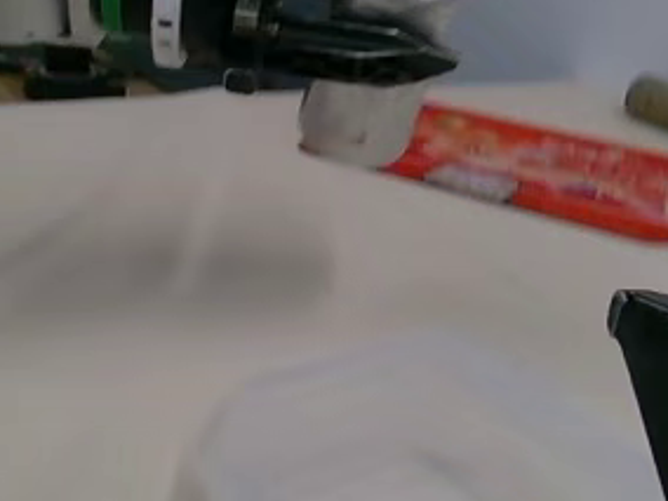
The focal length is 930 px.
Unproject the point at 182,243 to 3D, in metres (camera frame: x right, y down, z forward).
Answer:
(-0.081, -0.004, 0.493)

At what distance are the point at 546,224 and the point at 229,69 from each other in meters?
0.299

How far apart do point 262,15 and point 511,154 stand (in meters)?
0.410

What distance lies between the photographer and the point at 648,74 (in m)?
0.948

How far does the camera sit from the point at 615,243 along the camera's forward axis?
0.586 metres

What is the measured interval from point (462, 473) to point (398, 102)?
0.149 metres

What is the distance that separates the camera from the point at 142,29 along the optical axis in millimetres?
346

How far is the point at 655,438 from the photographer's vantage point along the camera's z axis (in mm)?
98

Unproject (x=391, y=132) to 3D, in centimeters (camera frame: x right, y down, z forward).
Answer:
(2.4, -5.0, 39.8)

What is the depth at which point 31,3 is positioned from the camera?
33.6cm

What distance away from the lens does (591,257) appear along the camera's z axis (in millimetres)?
556

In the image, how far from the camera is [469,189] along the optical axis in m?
0.631

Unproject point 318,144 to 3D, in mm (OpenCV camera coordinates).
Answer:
(-7, -46, 407)

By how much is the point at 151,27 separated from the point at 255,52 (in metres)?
0.040

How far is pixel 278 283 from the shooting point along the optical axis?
0.462m

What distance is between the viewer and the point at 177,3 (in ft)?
1.094
